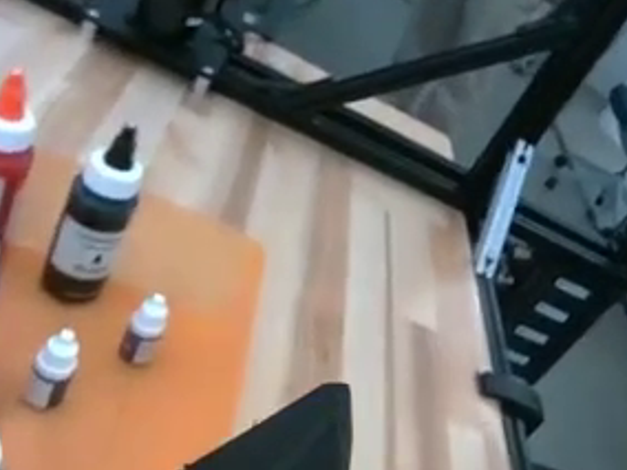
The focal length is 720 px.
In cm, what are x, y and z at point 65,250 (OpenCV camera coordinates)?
(-13.7, 1.0, 43.7)

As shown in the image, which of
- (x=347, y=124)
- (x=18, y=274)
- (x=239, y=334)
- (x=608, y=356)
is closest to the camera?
(x=18, y=274)

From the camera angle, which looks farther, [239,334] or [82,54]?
[82,54]

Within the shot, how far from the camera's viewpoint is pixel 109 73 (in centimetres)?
69.1

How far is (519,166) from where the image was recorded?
75.9 cm

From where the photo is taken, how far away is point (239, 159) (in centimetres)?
68.0

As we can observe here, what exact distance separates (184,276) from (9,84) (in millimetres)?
153

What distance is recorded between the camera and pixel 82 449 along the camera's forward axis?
38.8 cm

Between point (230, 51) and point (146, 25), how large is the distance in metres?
0.085

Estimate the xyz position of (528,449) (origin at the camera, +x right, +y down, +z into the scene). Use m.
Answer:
(0.171, 0.171, 0.542)

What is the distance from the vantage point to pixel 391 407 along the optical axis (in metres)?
0.511

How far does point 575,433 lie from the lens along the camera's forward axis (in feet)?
6.896

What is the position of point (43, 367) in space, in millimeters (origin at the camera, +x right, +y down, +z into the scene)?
(-131, 67, 381)

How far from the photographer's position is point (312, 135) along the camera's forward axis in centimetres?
78.0

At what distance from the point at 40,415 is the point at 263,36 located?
2.073ft

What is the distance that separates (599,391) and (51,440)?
231.9 centimetres

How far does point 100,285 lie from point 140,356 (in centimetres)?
5.1

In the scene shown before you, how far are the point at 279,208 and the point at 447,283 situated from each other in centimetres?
17.4

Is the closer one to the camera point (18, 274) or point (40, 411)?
point (40, 411)

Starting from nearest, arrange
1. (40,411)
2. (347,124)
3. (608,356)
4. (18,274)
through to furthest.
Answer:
(40,411) → (18,274) → (347,124) → (608,356)

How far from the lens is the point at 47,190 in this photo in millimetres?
467

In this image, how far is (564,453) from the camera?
2.002m

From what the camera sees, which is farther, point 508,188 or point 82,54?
point 508,188
